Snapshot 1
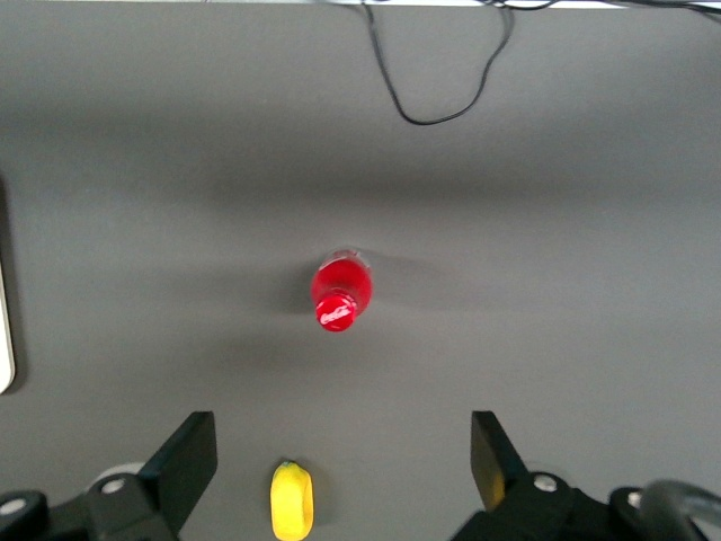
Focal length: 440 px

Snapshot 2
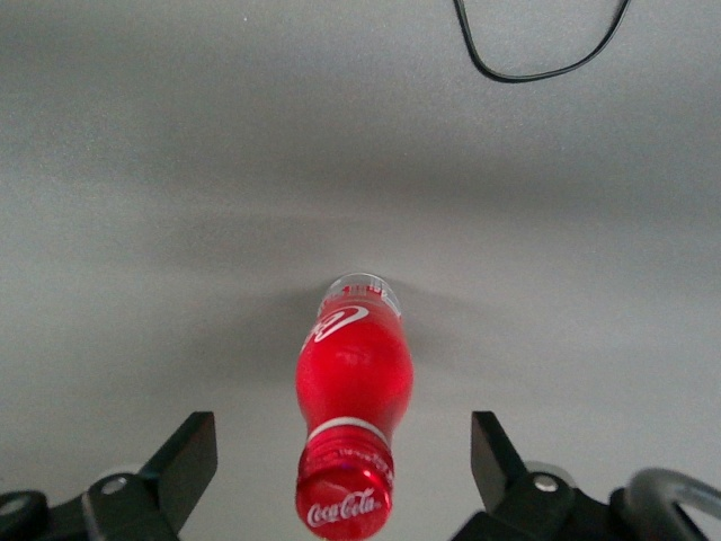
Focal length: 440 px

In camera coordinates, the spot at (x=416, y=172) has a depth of 27.8 cm.
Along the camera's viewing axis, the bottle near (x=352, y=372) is 15.8 cm out.
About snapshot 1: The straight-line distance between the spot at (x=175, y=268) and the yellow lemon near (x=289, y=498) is 27.9 cm.
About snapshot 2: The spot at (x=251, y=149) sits 27.4 cm from the camera.
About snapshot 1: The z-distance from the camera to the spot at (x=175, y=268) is 47.2 cm.
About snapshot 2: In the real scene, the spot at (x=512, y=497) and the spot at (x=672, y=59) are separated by 29.7 cm, point to point.
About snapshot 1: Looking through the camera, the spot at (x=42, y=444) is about 50.1 cm away.
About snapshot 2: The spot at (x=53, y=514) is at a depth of 9.6 cm.
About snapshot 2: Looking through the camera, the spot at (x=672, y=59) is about 26.7 cm away.
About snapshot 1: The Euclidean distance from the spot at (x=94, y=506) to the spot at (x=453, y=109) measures 44.7 cm.
